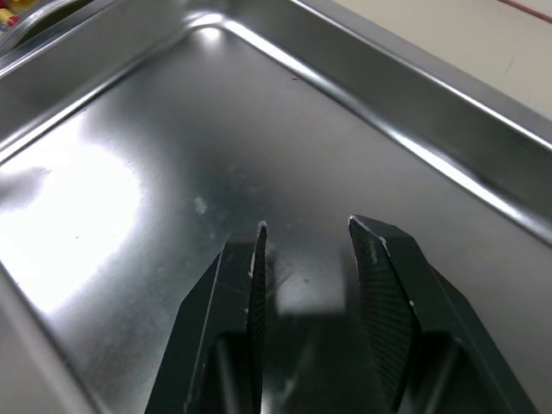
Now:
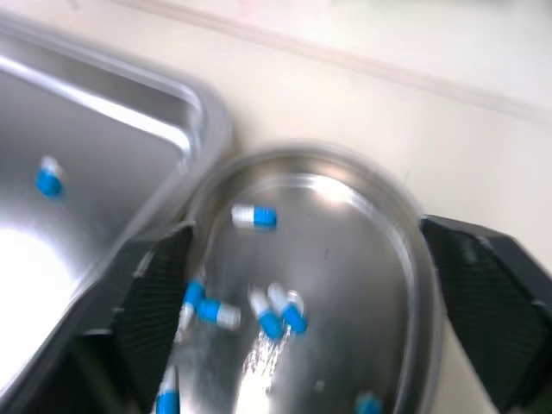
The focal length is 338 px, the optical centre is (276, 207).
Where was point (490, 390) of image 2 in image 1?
on the gripper
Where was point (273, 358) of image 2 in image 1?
out of view
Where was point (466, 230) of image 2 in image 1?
on the gripper
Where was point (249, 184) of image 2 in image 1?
out of view
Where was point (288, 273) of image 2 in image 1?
out of view
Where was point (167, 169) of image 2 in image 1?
out of view
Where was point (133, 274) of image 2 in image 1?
on the gripper
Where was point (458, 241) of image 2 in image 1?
on the gripper
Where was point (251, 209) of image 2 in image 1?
out of view
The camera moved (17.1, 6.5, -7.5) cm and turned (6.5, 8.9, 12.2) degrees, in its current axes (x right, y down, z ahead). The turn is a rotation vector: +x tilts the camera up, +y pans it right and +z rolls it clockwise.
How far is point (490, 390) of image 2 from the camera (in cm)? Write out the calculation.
Same point in image 1: it moves with the camera, so can't triangulate
Estimated depth ≈ 7.1 cm
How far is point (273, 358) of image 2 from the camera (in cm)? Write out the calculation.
Same point in image 1: out of view, so can't triangulate
Estimated depth ≈ 13.7 cm
